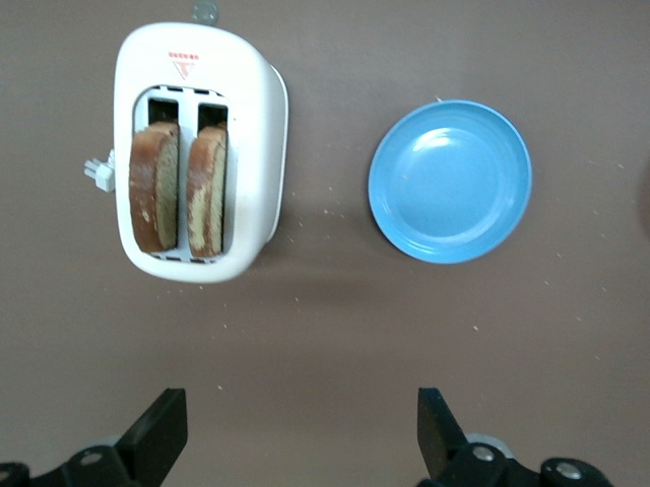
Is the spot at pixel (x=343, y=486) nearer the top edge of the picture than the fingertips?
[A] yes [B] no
[B]

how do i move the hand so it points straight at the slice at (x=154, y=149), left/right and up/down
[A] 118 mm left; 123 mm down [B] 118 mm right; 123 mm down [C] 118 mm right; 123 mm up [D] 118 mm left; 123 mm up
[D]

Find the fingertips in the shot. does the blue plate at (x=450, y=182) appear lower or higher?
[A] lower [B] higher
[B]

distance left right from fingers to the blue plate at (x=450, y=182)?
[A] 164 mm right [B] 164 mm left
[A]

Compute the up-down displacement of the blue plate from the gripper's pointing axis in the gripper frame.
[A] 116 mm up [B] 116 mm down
[A]

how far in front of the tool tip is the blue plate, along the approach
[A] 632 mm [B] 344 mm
[B]

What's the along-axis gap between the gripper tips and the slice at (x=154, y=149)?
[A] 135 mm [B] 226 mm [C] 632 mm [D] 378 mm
[A]

